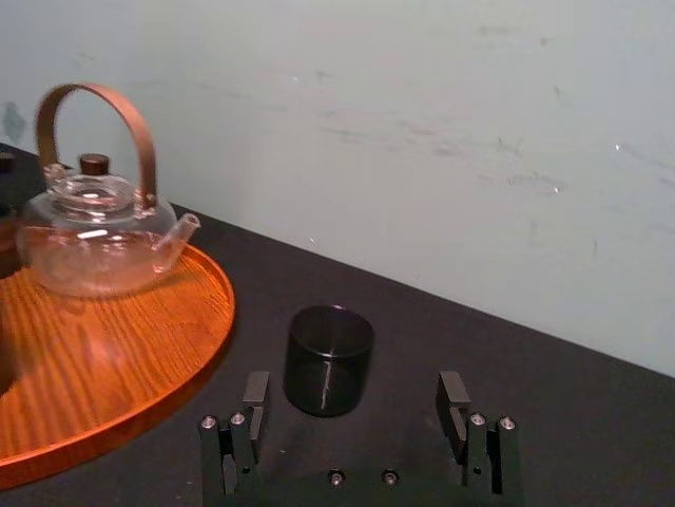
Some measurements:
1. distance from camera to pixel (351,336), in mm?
339 mm
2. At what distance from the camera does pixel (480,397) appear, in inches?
14.0 in
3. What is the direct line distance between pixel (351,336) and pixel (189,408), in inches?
5.2 in
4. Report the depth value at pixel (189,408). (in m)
0.297 m
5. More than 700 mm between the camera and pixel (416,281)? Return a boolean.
false
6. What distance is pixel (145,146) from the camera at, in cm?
35.8 cm
